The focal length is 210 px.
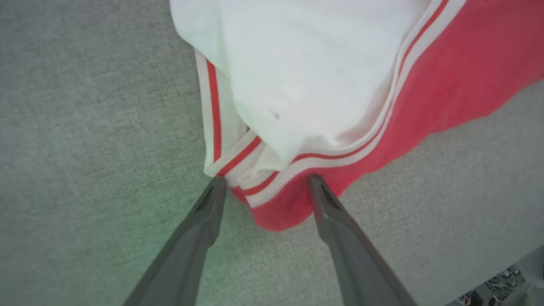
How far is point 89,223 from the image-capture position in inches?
4.27

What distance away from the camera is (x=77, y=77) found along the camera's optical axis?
104 millimetres

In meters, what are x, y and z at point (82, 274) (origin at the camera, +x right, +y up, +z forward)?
(-0.103, -0.070, 0.110)

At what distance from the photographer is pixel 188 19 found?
0.099 meters

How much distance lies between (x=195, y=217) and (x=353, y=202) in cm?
9.7

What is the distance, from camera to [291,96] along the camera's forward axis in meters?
0.103

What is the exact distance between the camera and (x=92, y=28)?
0.100 m

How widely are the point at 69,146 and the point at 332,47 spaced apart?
5.66 inches

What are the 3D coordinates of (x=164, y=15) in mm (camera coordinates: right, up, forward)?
(-54, 67, 105)

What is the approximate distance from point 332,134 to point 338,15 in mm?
58

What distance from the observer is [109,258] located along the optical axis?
11.1 centimetres

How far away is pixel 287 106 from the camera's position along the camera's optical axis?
102mm

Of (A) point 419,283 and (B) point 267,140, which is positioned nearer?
(B) point 267,140

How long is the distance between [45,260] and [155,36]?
134mm

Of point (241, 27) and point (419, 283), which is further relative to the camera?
point (419, 283)

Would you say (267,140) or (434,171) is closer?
(267,140)

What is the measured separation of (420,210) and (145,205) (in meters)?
0.169

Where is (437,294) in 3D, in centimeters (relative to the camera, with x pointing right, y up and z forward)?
(12.3, -10.9, 14.7)

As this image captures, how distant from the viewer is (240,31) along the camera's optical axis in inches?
3.67

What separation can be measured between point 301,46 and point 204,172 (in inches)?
3.19

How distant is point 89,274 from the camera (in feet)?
0.363
